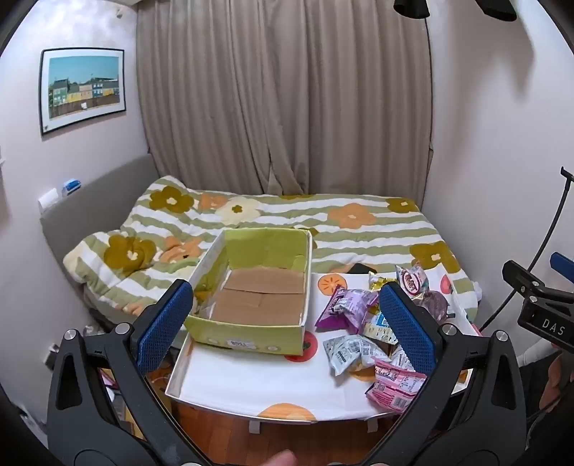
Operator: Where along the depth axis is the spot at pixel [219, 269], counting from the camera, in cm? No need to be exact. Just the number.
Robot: 59
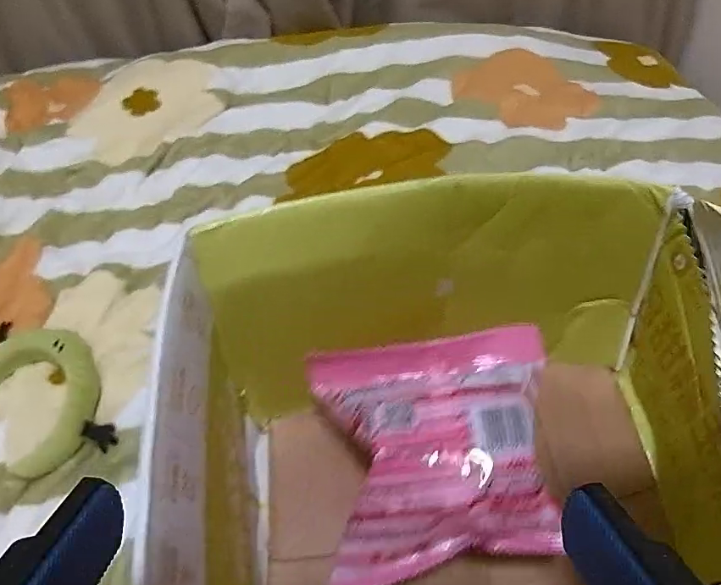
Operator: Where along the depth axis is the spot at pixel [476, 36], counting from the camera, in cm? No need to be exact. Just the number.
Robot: 103
